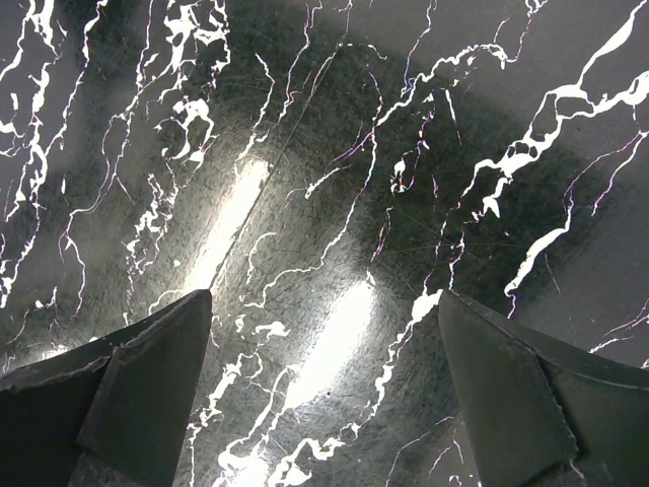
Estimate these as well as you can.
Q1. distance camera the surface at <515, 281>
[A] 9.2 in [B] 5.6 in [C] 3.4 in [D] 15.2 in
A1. [A] 9.2 in

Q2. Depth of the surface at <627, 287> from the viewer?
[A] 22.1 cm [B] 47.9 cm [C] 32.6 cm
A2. [A] 22.1 cm

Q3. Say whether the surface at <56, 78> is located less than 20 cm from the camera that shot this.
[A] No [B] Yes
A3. [A] No

